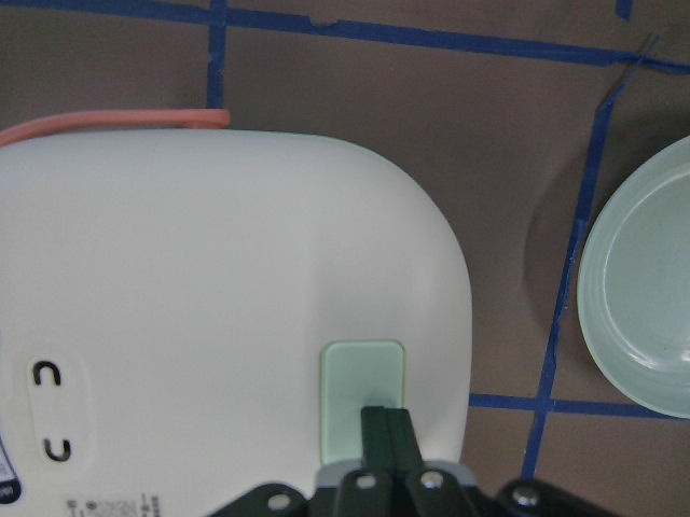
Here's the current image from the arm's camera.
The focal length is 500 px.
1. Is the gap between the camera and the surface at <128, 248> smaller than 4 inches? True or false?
False.
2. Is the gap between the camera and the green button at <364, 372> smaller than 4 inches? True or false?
False.
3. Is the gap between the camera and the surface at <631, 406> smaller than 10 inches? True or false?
False.
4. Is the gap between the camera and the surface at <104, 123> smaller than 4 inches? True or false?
False.
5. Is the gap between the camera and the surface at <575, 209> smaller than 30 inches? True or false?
True.
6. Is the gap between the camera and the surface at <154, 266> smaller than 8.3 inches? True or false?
True.
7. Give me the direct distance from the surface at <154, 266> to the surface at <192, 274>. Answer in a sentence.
I get 0.4 inches.
